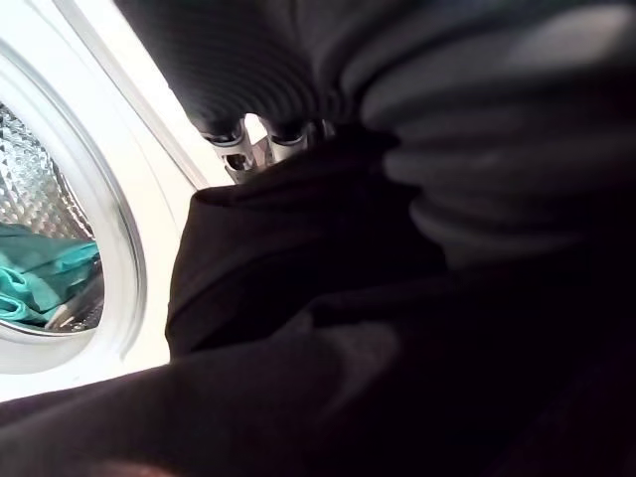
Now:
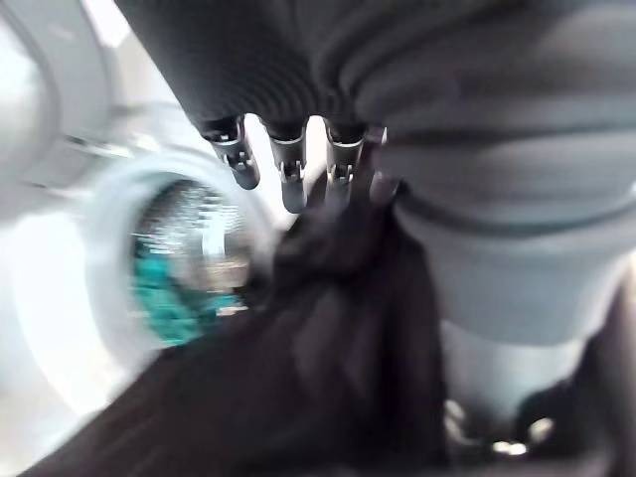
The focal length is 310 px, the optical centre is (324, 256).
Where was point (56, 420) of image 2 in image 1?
out of view
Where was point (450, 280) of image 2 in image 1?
moved
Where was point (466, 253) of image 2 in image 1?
moved
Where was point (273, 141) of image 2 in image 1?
on the gripper
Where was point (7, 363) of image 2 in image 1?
out of view
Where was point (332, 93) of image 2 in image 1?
on the gripper
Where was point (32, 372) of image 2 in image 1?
out of view
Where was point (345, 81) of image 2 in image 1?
on the gripper
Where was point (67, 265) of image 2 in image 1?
out of view
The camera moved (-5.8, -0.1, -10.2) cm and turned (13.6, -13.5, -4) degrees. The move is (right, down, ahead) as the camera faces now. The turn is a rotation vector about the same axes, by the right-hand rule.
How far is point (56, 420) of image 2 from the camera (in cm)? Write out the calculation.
Match in image 1: out of view, so can't triangulate
Estimated depth ≈ 44.2 cm
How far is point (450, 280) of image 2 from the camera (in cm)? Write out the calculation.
Match in image 1: it moved, so can't triangulate
Estimated depth ≈ 9.1 cm
